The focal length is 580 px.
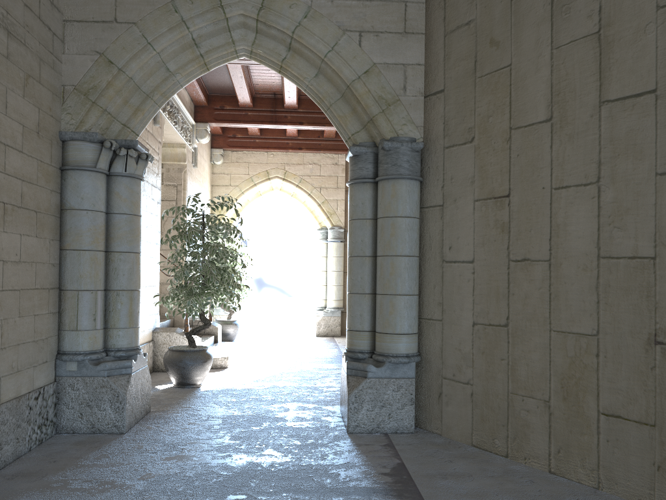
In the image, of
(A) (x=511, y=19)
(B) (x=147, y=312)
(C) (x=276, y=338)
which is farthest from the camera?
(C) (x=276, y=338)

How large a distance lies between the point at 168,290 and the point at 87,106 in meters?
3.94

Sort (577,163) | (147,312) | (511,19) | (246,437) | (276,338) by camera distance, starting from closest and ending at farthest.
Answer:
(577,163)
(511,19)
(246,437)
(147,312)
(276,338)

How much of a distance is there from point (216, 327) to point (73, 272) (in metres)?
3.86

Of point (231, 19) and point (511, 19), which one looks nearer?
point (511, 19)

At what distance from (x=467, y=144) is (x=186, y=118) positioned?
184 inches

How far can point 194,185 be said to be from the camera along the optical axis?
766 centimetres

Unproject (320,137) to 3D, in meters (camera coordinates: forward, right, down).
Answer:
(9.10, -0.19, -2.20)

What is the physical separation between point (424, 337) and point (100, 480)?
76.4 inches

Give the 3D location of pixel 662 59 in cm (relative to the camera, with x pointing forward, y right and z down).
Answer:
(233, 133, -88)

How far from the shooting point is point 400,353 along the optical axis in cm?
342

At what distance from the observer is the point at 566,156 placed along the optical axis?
2.70 metres

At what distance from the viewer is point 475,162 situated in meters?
3.19

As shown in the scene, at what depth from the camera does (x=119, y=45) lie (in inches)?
132

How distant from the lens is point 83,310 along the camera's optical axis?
3320mm

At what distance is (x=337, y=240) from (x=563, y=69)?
21.6ft

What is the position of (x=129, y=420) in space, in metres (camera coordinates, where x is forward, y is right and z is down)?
(3.40, -1.20, 0.85)

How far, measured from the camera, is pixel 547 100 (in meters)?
2.80

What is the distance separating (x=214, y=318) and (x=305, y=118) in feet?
11.4

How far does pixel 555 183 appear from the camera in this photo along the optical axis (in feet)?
9.02

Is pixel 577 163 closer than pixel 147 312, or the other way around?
pixel 577 163

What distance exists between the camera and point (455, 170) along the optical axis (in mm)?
3324

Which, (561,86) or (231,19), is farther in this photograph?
(231,19)
